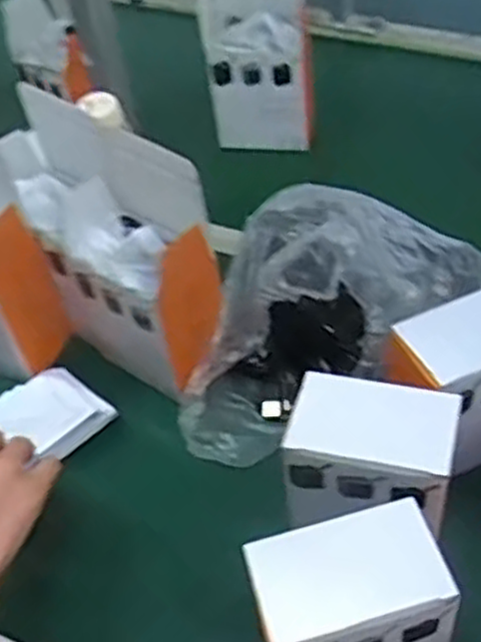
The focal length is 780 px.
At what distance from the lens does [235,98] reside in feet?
2.734

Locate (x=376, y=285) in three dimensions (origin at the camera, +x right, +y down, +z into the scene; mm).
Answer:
(90, -23, 512)

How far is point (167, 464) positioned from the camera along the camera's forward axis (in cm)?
57.9

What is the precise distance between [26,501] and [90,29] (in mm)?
383

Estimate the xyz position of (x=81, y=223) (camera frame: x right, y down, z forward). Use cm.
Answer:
(-11.6, -7.0, 59.6)

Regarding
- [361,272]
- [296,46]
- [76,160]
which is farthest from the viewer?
[296,46]

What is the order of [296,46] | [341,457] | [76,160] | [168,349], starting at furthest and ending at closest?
[296,46], [76,160], [168,349], [341,457]

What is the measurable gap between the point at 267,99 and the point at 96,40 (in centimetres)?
21.7

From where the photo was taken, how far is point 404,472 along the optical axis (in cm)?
42.5

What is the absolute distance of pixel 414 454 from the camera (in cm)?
43.1

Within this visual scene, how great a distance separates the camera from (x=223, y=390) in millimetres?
619

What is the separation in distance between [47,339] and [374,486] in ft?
1.067

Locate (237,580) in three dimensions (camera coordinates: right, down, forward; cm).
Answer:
(-0.3, 17.7, 51.4)

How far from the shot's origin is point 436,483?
1.383 ft

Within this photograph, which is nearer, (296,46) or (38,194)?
(38,194)

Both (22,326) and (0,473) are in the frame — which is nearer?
(0,473)

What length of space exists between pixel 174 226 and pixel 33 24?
14.84 inches

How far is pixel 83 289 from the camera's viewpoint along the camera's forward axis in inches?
24.03

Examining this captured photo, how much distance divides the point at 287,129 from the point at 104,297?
0.347m

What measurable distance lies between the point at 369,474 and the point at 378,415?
1.48 inches

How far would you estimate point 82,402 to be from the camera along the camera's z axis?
0.600 metres

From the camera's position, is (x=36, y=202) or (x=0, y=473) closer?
(x=0, y=473)

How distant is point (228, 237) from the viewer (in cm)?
71.4
